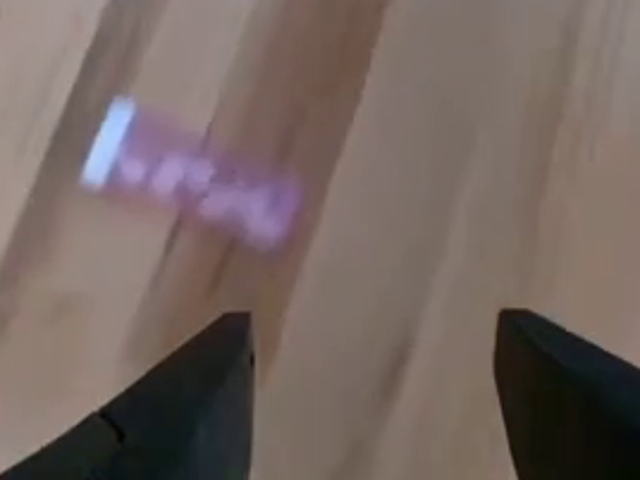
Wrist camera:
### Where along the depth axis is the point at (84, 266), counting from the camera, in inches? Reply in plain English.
The distance between the camera and the point at (84, 266) comes out to 9.3 inches.

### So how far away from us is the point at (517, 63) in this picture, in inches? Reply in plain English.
The depth at the point at (517, 63) is 10.7 inches.

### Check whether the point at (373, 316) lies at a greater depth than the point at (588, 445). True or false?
True

